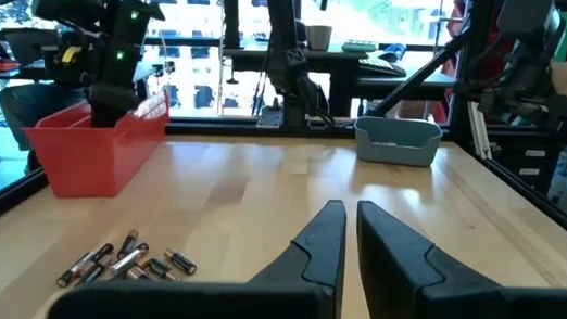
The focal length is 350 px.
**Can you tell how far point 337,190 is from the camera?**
Roughly 53.1 centimeters.

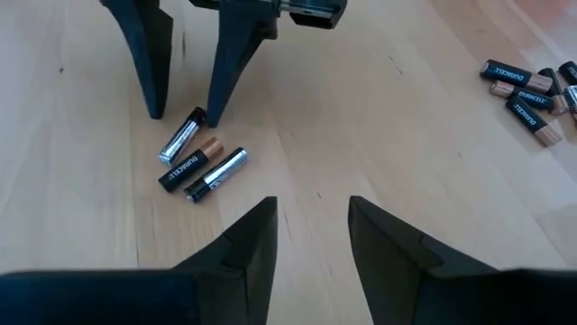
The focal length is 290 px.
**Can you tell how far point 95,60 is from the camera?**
Roughly 21.7 centimeters.

